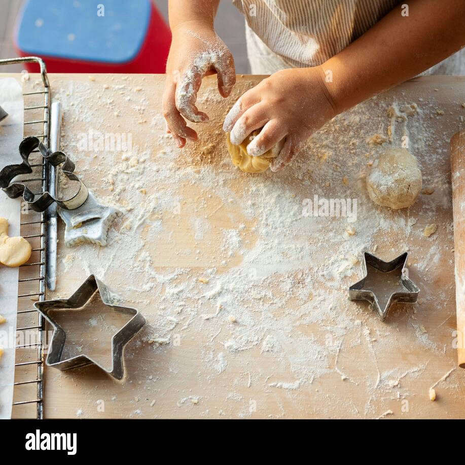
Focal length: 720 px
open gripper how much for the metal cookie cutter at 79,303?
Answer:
about 109 mm
